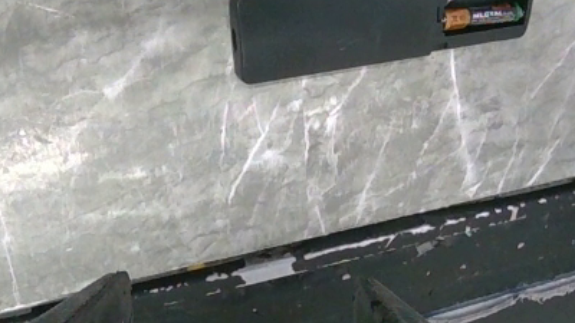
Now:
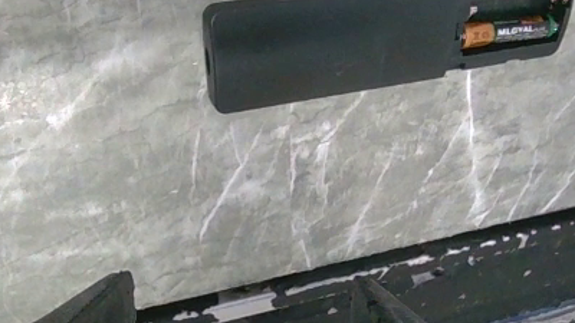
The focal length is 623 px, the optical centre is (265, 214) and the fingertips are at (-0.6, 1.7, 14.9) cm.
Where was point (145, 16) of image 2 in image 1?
[183, 3]
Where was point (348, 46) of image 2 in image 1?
[349, 26]
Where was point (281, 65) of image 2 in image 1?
[294, 41]
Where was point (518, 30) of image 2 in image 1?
[489, 14]
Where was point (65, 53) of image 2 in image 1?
[119, 34]
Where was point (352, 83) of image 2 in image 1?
[354, 59]
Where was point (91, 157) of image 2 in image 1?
[137, 125]
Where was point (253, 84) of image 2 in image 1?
[272, 57]
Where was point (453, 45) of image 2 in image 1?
[436, 26]
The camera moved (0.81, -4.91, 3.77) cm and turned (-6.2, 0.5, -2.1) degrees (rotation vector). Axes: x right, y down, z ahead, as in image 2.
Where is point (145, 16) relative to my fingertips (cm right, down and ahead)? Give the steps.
Match in image 1: (183, 3)
Lens distortion: small
With the camera's turn undone = (183, 3) rotated by (6.2, -0.5, 2.1) degrees = (183, -79)
Shift in y = -79 - 16 = -95 px
Pixels from centre = -79 - 214 = -293 px
Depth = (focal length × move down - pixels from centre × move ahead) / shift = (623 × (-4.91) - (-293) × 3.77) / (-95) = (-3058.93 - (-1104.61)) / (-95) = -1954.32 / (-95) = 20.6 cm
Right of the camera = (x - centre x) × depth / focal length = (145 - 265) × 20.6 / 623 = -4.0 cm
Down from the camera = (y - centre y) × depth / focal length = (16 - 214) × 20.6 / 623 = -6.5 cm
Offset = (right, down, depth) - fingertips = (-4.0, -6.5, 20.6) - (-0.6, 1.7, 14.9) = (-3.4, -8.2, 5.7) cm
Between the fingers? no
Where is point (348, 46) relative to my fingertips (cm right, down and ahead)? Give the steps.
Match in image 1: (349, 26)
Lens distortion: small
With the camera's turn undone = (349, 26) rotated by (6.2, -0.5, 2.1) degrees = (355, -47)
Shift in y = -47 - 46 = -93 px
Pixels from centre = -47 - 214 = -261 px
Depth = (focal length × move down - pixels from centre × move ahead) / shift = (623 × (-4.91) - (-261) × 3.77) / (-93) = (-3058.93 - (-983.97)) / (-93) = -2074.96 / (-93) = 22.3 cm
Right of the camera = (x - centre x) × depth / focal length = (348 - 265) × 22.3 / 623 = 3.0 cm
Down from the camera = (y - centre y) × depth / focal length = (46 - 214) × 22.3 / 623 = -6.0 cm
Offset = (right, down, depth) - fingertips = (3.0, -6.0, 22.3) - (-0.6, 1.7, 14.9) = (3.6, -7.7, 7.4) cm
Between the fingers? no
